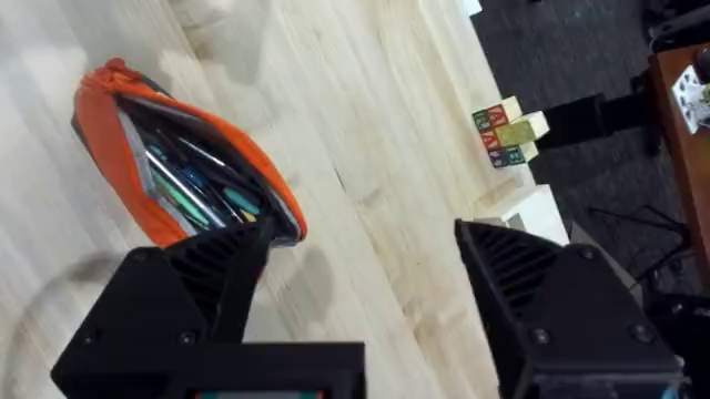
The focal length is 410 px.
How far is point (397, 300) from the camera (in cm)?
51.0
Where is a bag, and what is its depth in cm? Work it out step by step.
Pixel: (260, 177)
Opposite edges: (126, 205), (236, 127)
Apparent span = √((236 - 126)² + (205 - 127)²) = 135 px
Physical span ≈ 11.6 cm
Depth = focal length × physical span / apparent span = 410 × 11.6 / 135 = 35.2 cm
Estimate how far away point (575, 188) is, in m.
2.112
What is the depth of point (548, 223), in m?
0.581
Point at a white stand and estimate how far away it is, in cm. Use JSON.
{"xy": [536, 215], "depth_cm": 57.1}
